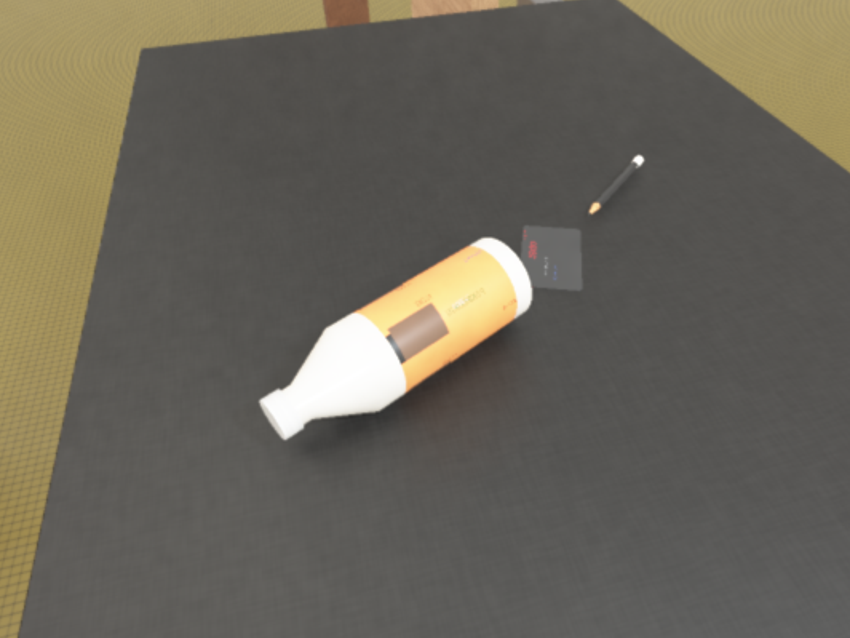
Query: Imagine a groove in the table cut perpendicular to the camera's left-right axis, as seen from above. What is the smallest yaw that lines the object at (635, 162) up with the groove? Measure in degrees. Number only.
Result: 40
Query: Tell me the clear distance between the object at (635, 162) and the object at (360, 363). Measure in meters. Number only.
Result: 0.15
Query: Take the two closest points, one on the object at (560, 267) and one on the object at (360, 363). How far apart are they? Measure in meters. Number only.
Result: 0.03
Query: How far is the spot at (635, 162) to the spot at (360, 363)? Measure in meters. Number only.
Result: 0.41
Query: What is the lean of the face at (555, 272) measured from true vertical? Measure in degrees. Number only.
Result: 90
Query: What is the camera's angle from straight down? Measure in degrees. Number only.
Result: 44
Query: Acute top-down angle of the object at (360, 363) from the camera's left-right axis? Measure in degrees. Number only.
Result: 40
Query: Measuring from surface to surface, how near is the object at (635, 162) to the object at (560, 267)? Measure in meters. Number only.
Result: 0.02
